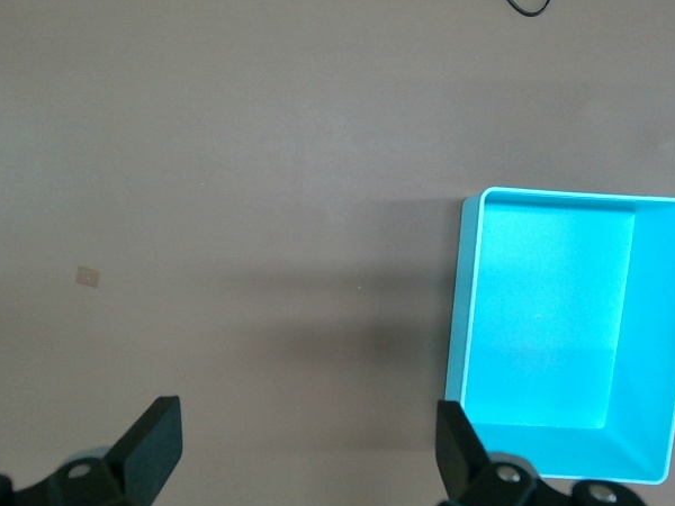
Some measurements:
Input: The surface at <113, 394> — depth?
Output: Approx. 22.7 inches
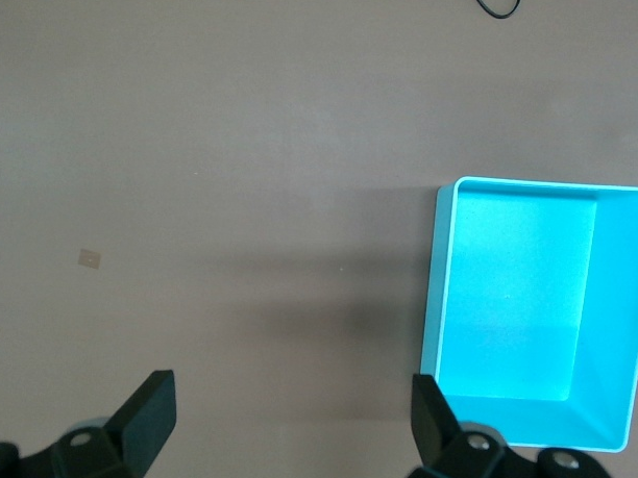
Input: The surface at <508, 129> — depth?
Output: Approx. 21.1 inches
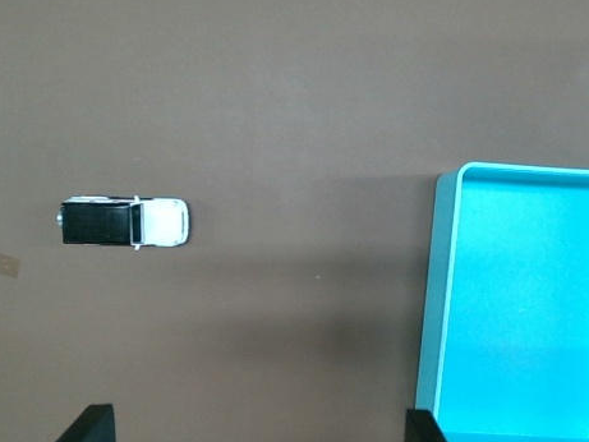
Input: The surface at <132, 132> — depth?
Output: Approx. 21.3 inches
